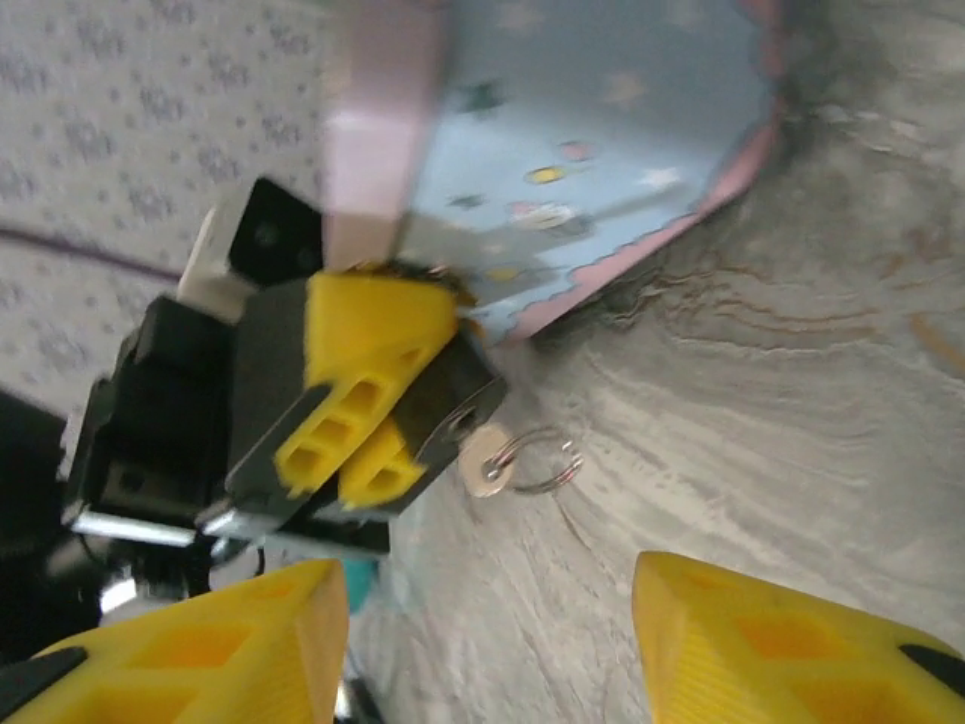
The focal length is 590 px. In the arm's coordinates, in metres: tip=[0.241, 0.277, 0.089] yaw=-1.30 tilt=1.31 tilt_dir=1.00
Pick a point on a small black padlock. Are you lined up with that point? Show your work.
Small black padlock: at (453, 395)
Going straight down, the gripper lands at: (818, 578)
Offset right in the image ≈ -0.037 m
Offset up in the image ≈ 0.041 m
Image right, in the arm's axes = (cos(yaw), sin(yaw)) = (cos(-1.30), sin(-1.30)) = (0.267, -0.964)
Image up, in the arm's axes = (-sin(yaw), cos(yaw)) = (0.964, 0.267)
Move = offset right × image right + offset up × image up = -0.037 × (0.267, -0.964) + 0.041 × (0.964, 0.267) = (0.030, 0.047) m
Goal = tip + move = (0.241, 0.277) + (0.030, 0.047) = (0.271, 0.324) m
Length of the move = √(0.030² + 0.047²) = 0.056 m
Lined up (within 0.02 m)? 0.056 ≥ 0.02, so no
